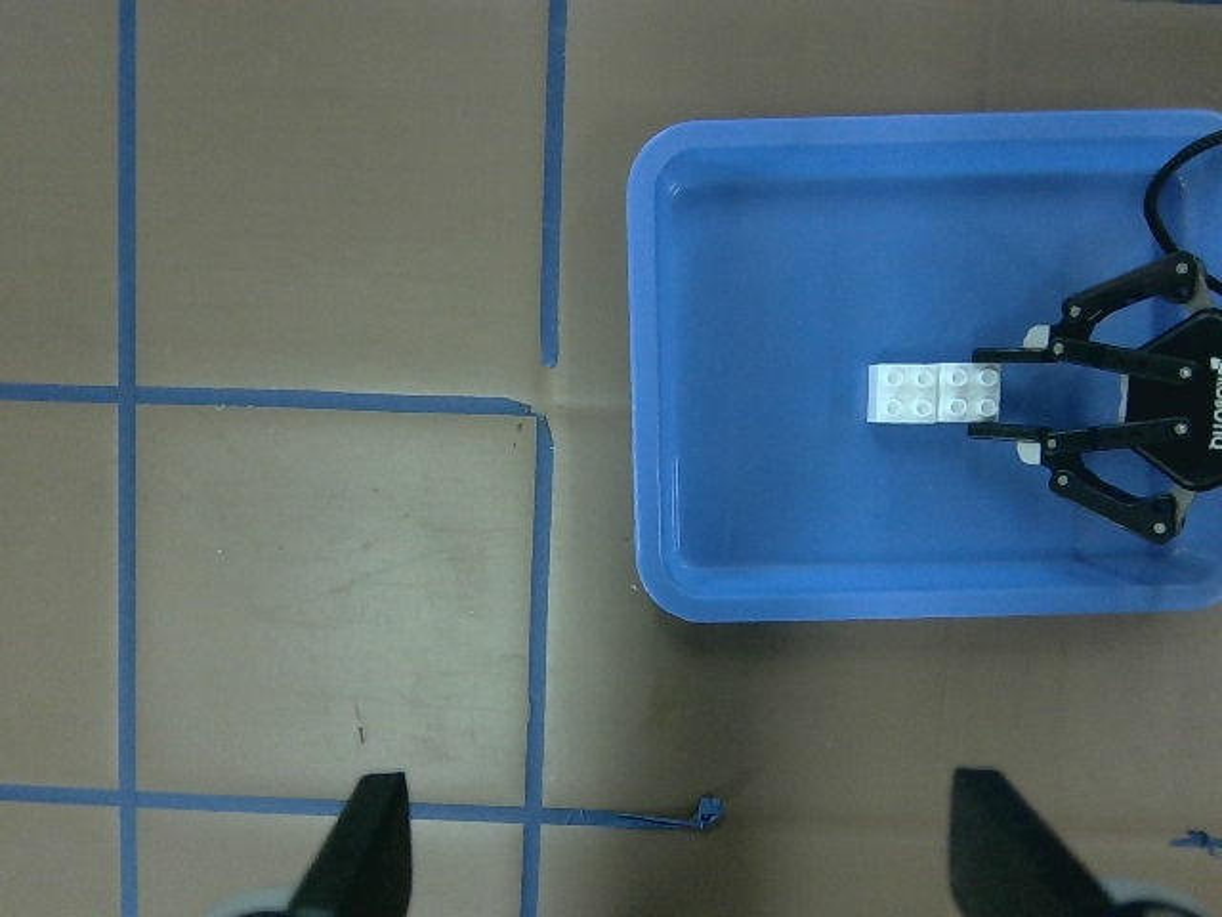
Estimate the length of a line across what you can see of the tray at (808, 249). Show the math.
Actual size: about 26.3 cm
Edges: (923, 117), (935, 616)
Size in the image = sqrt((935 - 923)^2 + (616 - 117)^2) = 499 px
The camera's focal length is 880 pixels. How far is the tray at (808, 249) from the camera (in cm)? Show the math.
Depth = focal length * actual size / size in the image = 880 * 26.3 / 499 = 46.4 cm
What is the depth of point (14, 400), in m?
0.506
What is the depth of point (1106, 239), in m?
0.490
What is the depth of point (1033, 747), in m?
0.512
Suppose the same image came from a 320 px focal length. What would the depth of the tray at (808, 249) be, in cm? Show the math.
Depth = focal length * actual size / size in the image = 320 * 26.3 / 499 = 16.9 cm
